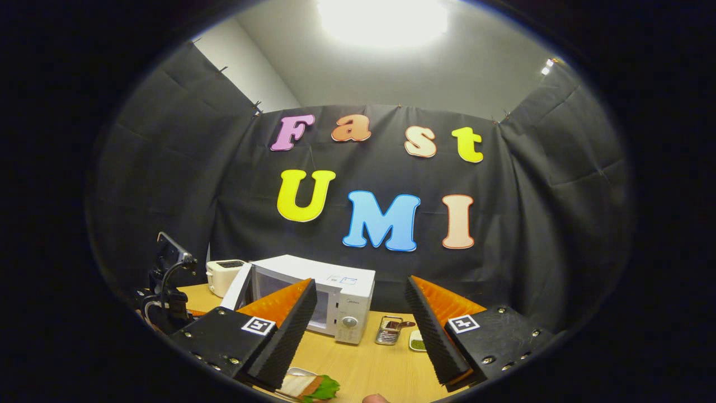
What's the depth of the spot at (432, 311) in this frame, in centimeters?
8.8 cm
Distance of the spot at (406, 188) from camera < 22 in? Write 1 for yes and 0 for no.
0
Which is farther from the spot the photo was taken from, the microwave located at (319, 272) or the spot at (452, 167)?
the spot at (452, 167)
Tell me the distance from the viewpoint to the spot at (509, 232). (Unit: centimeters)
68.6 cm
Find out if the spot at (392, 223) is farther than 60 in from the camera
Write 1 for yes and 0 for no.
0
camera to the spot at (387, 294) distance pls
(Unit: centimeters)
76.3 cm
